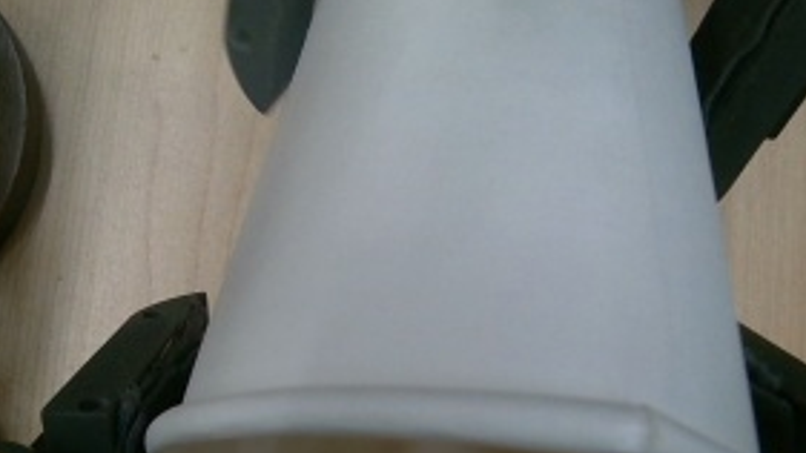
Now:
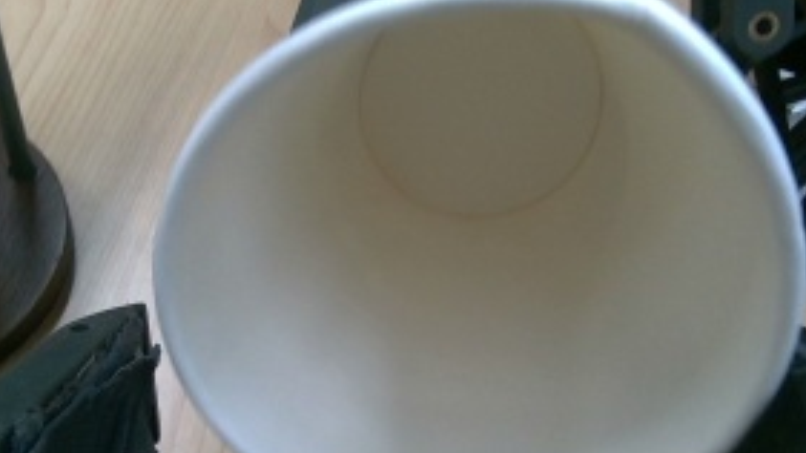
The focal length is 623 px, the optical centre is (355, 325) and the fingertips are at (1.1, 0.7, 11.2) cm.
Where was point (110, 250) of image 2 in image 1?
[83, 95]
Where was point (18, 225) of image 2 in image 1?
out of view
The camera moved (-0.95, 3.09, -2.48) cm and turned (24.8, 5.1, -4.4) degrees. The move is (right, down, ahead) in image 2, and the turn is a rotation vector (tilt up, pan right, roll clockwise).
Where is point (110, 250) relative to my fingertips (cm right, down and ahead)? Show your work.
In image 1: (83, 95)
Lens distortion: small
Without the rotation = (83, 95) rotated by (-24.8, -5.1, 4.4) degrees = (43, 349)
Parallax in y = 349 - 250 = 99 px
Pixels from centre = 349 - 325 = 24 px
Depth = (focal length * move down - pixels from centre * move ahead) / parallax = (623 * 3.09 - 24 * (-2.48)) / 99 = (1925.07 - (-59.52)) / 99 = 1984.59 / 99 = 20.0 cm
Right of the camera = (x - centre x) * depth / focal length = (110 - 355) * 20.0 / 623 = -7.9 cm
Down from the camera = (y - centre y) * depth / focal length = (250 - 325) * 20.0 / 623 = -2.4 cm
Offset = (right, down, depth) - fingertips = (-7.9, -2.4, 20.0) - (1.1, 0.7, 11.2) = (-9.0, -3.1, 8.8) cm
Between the fingers? no
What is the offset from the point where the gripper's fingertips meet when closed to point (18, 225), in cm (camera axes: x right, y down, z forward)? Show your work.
In image 1: out of view, so can't triangulate
Depth ~ 18.8 cm
Right of the camera ~ -10.3 cm
Down from the camera ~ -3.1 cm
Offset = (right, down, depth) - fingertips = (-10.3, -3.1, 18.8) - (1.1, 0.7, 11.2) = (-11.4, -3.8, 7.6) cm
Between the fingers? no
